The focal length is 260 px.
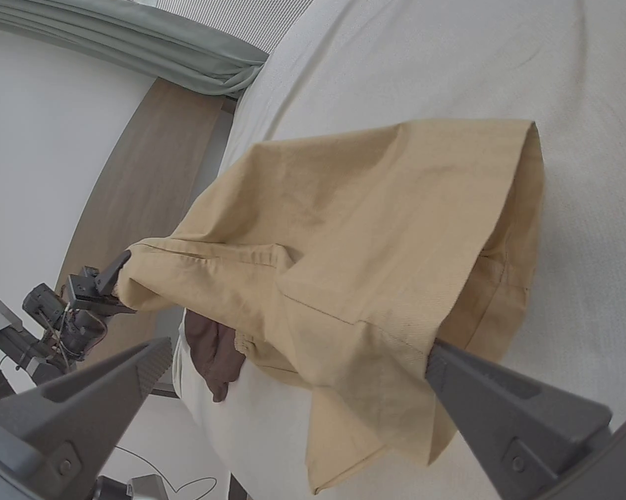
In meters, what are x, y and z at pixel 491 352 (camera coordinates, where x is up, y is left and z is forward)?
(-0.066, -0.111, 0.141)

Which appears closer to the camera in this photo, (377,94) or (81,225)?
(377,94)

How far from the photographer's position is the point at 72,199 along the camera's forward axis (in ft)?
2.470

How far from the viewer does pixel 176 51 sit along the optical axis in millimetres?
886

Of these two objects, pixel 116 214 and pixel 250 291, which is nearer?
pixel 250 291

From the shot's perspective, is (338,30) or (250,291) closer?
(250,291)

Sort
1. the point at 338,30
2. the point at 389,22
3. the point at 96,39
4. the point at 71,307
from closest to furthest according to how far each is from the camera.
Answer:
1. the point at 71,307
2. the point at 389,22
3. the point at 338,30
4. the point at 96,39

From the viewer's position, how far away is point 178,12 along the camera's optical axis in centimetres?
80.3

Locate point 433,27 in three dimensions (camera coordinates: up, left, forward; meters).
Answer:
(0.252, -0.149, 0.218)

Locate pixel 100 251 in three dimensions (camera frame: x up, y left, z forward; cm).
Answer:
(-2.9, 78.0, 77.1)

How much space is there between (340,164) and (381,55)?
0.230 meters

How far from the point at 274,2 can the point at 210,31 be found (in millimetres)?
332

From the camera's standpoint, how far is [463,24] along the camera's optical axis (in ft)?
0.606

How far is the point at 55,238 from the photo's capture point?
2.283 feet

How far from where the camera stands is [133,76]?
3.207 feet

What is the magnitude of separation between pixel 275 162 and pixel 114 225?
0.933 metres

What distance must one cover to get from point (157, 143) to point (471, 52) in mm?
1191

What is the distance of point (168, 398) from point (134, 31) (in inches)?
62.41

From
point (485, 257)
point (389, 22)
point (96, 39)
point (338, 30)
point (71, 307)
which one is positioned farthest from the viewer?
point (96, 39)

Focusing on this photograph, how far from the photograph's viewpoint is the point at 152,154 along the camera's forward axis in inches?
37.04

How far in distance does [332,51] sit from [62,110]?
127.5cm

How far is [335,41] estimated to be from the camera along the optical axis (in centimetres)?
42.7

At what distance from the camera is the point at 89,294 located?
0.859ft
